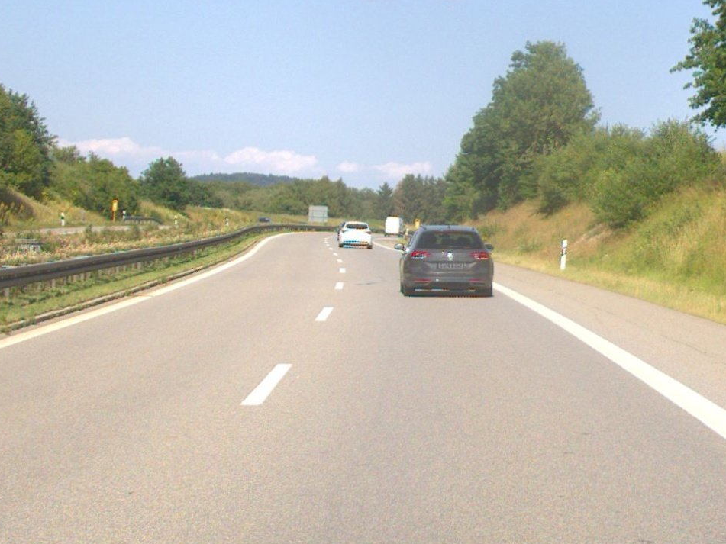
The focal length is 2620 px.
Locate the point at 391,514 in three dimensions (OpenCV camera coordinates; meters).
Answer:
(0.14, 1.23, 13.31)

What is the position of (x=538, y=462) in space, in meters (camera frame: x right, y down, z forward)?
(1.08, 1.17, 16.13)

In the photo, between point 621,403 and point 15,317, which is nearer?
point 621,403

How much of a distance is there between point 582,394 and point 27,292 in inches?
781

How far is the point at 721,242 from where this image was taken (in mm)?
76928

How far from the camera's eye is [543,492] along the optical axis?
47.1ft

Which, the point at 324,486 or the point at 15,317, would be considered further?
the point at 15,317

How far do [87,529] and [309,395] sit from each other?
9.18 m

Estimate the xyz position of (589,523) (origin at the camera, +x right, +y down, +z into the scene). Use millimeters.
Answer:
(1116, 1235, 12865)

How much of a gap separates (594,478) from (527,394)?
6772 mm

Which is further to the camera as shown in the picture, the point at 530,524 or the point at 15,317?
the point at 15,317

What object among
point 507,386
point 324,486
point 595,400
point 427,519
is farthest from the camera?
point 507,386

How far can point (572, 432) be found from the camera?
59.8ft

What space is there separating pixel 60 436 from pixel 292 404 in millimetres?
3071

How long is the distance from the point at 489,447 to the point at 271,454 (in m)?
1.49

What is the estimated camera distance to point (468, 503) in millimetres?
13858

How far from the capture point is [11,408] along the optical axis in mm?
20457

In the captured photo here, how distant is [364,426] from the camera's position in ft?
61.9

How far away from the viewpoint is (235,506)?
45.1 ft

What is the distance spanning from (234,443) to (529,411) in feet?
11.0

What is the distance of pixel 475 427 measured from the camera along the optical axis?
61.8 feet

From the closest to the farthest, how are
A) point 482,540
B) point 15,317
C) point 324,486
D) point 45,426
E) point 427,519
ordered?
point 482,540, point 427,519, point 324,486, point 45,426, point 15,317

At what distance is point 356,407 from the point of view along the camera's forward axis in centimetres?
2064
